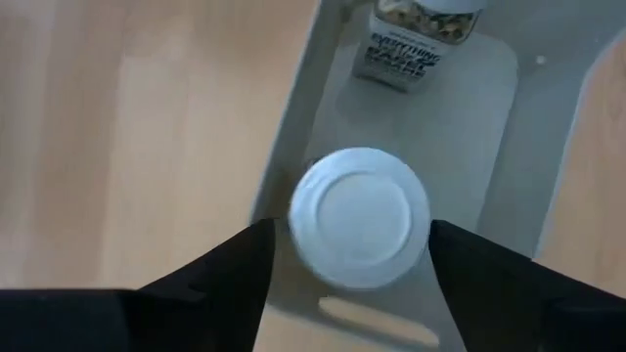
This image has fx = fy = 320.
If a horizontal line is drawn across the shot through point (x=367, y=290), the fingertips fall above it.
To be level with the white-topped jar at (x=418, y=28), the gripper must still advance 5.1 cm.
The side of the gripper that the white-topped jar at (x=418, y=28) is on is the right.
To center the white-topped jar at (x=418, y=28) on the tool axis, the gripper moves 3.3 cm to the right and 7.0 cm up.
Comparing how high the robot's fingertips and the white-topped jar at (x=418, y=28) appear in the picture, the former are lower.
